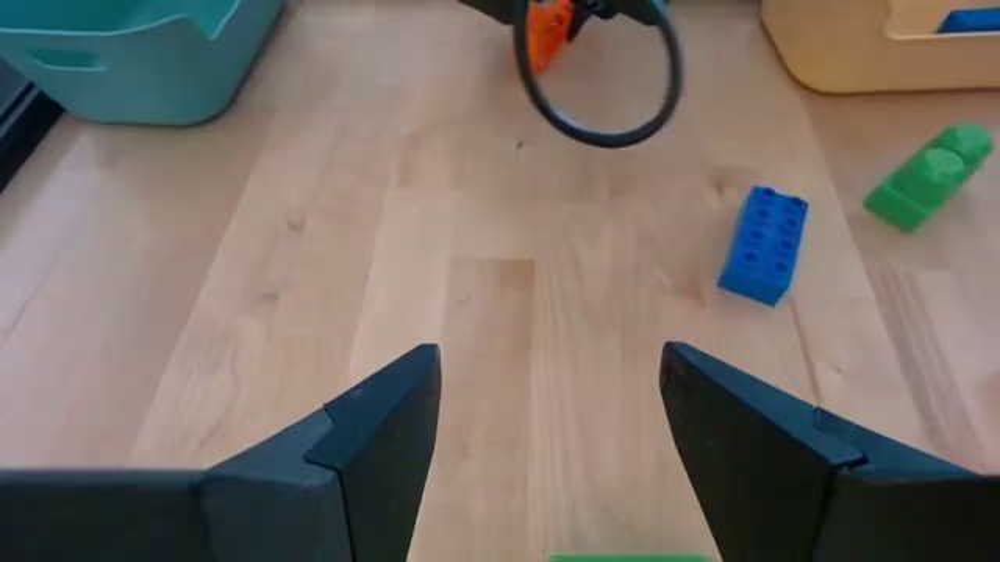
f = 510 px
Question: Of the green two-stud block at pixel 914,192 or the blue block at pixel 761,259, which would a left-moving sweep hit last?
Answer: The blue block

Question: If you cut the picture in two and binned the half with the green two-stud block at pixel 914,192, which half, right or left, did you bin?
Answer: Right

